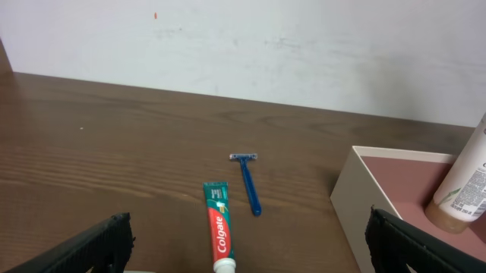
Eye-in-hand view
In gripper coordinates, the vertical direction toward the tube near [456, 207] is down.
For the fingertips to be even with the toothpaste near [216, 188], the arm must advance 0.193 meters.
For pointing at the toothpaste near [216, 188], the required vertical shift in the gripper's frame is down.
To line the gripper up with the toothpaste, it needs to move 0.037 meters left.
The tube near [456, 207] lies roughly 0.340 meters from the fingertips.
